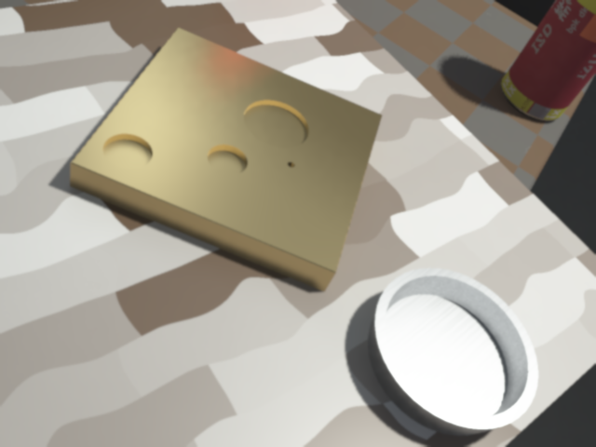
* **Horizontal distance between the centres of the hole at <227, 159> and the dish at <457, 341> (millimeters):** 149
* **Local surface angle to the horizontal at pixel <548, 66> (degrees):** 90
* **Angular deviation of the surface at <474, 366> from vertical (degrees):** 90
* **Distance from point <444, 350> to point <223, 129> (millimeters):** 165
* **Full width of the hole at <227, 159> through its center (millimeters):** 22
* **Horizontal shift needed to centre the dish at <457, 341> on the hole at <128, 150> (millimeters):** 188
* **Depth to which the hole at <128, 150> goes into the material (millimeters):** 4
